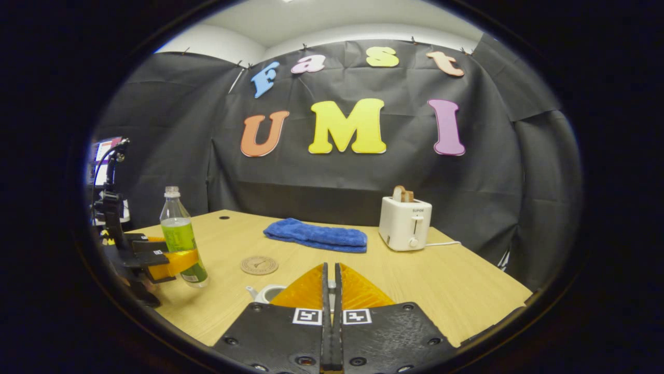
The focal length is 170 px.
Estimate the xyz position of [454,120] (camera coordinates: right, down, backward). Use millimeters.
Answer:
(541, -357, -532)

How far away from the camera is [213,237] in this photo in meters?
0.446

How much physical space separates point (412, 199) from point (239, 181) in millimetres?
900

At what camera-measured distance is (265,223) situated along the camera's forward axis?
0.703 m

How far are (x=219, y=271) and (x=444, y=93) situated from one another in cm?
115.2

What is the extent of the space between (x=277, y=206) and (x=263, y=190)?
125mm

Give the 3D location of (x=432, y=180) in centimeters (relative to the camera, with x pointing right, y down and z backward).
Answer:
(41.6, -5.0, -61.4)

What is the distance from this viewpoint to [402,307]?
6.3cm

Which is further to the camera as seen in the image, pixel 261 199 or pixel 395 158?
pixel 261 199

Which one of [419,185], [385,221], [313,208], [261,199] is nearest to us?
[385,221]

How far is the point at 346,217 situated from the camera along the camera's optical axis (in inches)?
28.76

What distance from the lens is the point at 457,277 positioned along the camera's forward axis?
9.82 inches

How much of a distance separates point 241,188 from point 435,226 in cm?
104.9

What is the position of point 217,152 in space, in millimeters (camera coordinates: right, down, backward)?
(-799, -295, -903)

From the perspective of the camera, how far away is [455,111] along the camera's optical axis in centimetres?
52.5

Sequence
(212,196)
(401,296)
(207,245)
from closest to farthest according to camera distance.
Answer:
(401,296)
(207,245)
(212,196)

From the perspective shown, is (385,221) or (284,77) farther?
(284,77)

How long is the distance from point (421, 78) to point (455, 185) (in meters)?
0.671

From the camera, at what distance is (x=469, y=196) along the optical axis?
0.543 metres

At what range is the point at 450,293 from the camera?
0.198m

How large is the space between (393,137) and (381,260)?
566mm

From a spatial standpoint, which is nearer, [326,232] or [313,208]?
[326,232]

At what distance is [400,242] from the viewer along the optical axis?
436 millimetres
